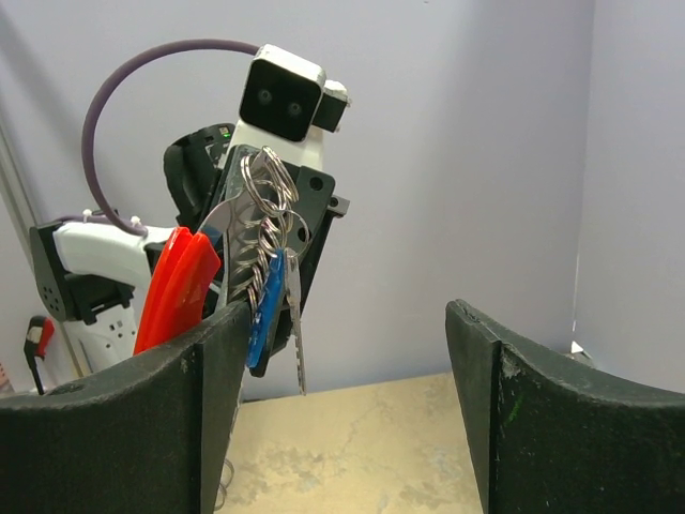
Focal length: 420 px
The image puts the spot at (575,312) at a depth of 91.0 centimeters.
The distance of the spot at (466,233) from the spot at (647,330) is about 34.6 centimeters.
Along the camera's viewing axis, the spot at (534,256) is 85.7 centimeters out.
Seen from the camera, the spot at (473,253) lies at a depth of 84.6 centimeters.
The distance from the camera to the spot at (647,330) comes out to 69.9 centimeters.
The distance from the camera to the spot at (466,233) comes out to 83.2 centimeters.
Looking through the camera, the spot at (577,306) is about 89.9 centimeters away.
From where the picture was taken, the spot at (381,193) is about 79.4 centimeters away.
